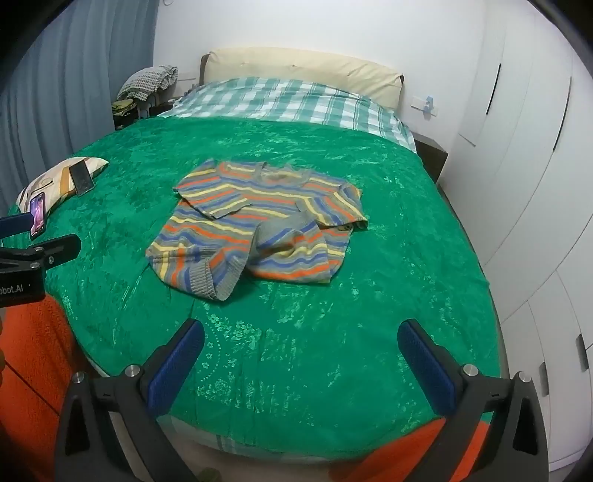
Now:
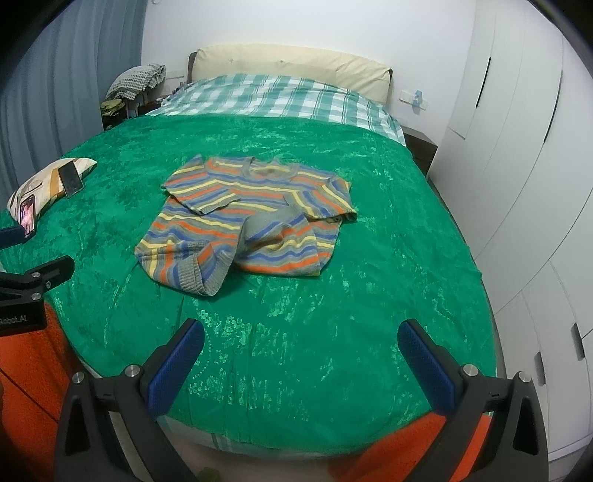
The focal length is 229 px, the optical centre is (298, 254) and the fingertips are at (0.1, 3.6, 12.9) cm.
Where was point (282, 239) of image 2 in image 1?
[293, 246]
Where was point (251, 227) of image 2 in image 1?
[263, 233]
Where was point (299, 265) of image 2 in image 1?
[309, 272]
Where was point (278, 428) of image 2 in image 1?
[283, 432]
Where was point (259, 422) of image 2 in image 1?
[264, 425]
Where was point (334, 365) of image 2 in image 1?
[341, 372]
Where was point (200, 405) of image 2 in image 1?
[207, 407]
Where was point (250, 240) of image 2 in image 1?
[262, 246]
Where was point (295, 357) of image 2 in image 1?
[303, 363]
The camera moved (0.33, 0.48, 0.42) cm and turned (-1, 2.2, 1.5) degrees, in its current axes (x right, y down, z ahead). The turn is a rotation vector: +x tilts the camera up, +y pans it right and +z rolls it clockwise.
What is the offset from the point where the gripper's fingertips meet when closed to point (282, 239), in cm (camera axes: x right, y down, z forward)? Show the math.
In image 1: (293, 246)
Lens distortion: small
Corrected for the turn = (293, 246) rotated by (1, -2.2, -1.5) degrees = (284, 242)
Disparity in y = 242 - 239 = 3 px, too small to triangulate
Depth by eye: about 38.4 cm
Right of the camera = (x - centre x) * depth / focal length = (282 - 298) * 38.4 / 229 = -2.7 cm
Down from the camera = (y - centre y) * depth / focal length = (239 - 254) * 38.4 / 229 = -2.5 cm
From the fingertips = (right, down, depth) - fingertips = (-2.7, -2.5, 38.4) - (0.1, 3.6, 12.9) = (-2.8, -6.1, 25.5) cm
Between the fingers? no
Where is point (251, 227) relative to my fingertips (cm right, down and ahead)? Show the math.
In image 1: (263, 233)
Lens distortion: small
Corrected for the turn = (263, 233) rotated by (1, -2.2, -1.5) degrees = (253, 230)
Disparity in y = 230 - 227 = 3 px, too small to triangulate
Depth by eye: about 35.9 cm
Right of the camera: about -7.5 cm
Down from the camera: about -4.4 cm
From the fingertips = (right, down, depth) - fingertips = (-7.5, -4.4, 35.9) - (0.1, 3.6, 12.9) = (-7.6, -8.0, 23.0) cm
Between the fingers? no
